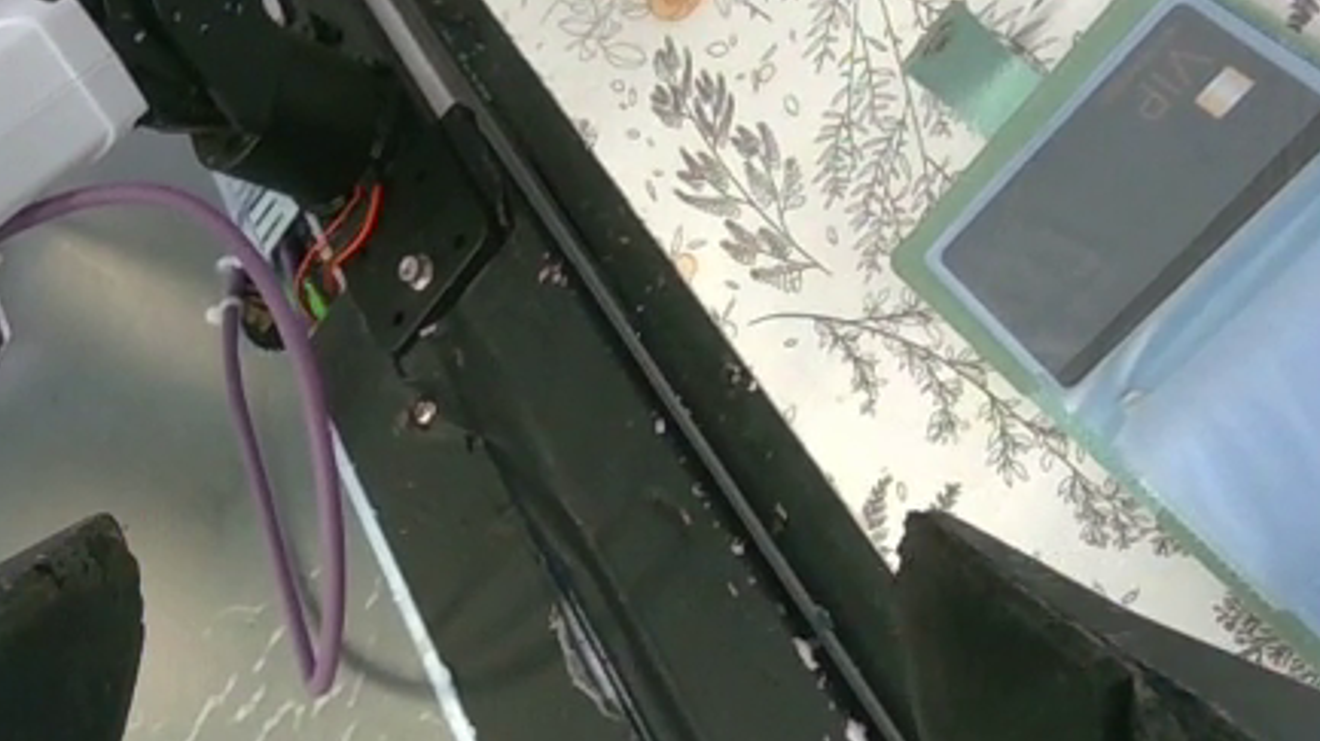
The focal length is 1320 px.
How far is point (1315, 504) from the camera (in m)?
0.28
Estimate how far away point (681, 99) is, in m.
0.44
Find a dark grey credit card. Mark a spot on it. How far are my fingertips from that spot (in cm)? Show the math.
Where the fingertips would meet: at (517, 534), depth ≈ 14.9 cm
Dark grey credit card: at (1190, 135), depth ≈ 31.2 cm
Forward = object depth − fingertip depth = 31.2 − 14.9 = 16.3 cm
Right of the fingertips ≈ 15.9 cm
Down from the fingertips ≈ -7.4 cm
Total distance = √(forward² + right² + down²) = √(16.3² + 15.9² + (-7.4)²) = 23.9 cm
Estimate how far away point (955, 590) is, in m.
0.13
